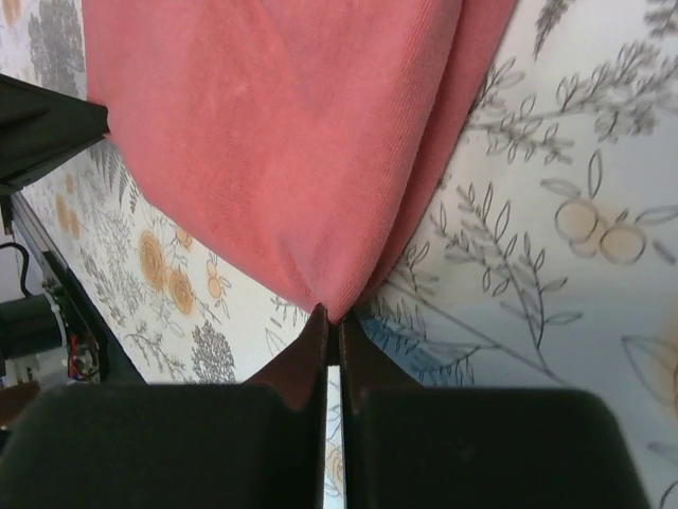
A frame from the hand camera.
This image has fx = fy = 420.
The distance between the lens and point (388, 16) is 10.7 cm.
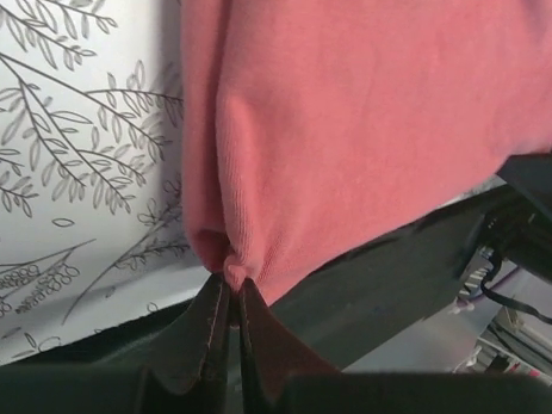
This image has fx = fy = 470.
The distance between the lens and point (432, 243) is 34.5 cm.
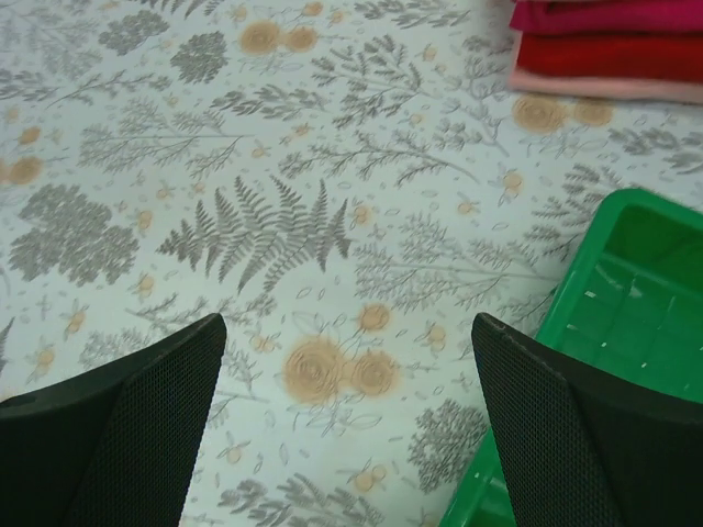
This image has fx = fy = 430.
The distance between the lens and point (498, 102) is 34.8 cm.
